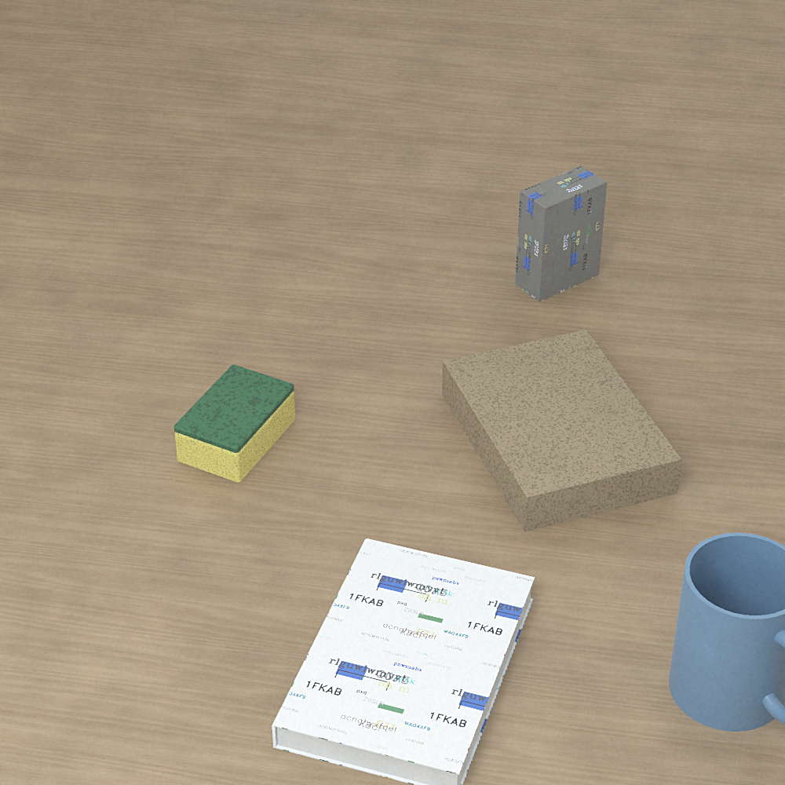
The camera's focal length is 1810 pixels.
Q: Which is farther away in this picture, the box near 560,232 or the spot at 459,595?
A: box near 560,232
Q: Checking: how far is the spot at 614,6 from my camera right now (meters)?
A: 1.9
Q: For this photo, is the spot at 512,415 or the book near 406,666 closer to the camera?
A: book near 406,666
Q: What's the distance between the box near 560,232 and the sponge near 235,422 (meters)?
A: 0.3
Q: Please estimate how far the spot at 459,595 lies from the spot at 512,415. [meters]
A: 0.2
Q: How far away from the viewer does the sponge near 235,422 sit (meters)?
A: 1.3
